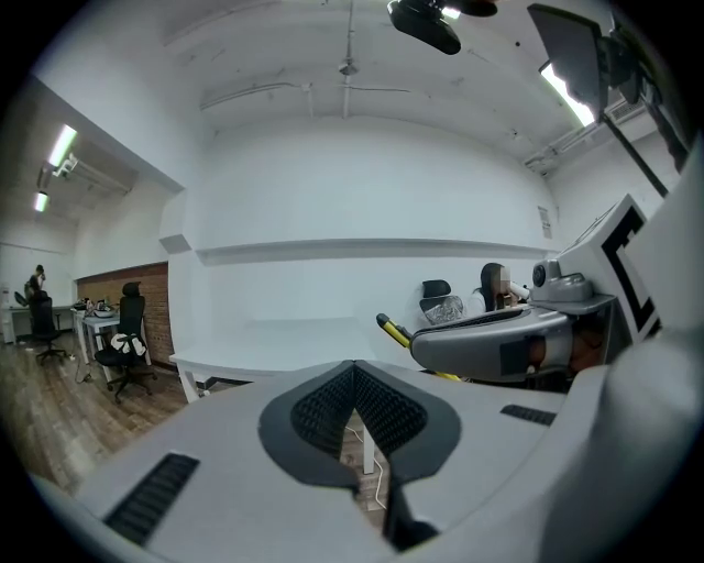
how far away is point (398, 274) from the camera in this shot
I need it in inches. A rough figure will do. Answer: about 64 in
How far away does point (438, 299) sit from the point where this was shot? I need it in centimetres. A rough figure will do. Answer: about 153 cm
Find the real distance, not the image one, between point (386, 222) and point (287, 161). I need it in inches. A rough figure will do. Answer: about 47 in
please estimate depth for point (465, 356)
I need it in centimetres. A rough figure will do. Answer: about 9 cm
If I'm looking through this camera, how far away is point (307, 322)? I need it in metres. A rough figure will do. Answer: about 1.41 m
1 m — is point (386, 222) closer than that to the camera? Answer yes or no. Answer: no
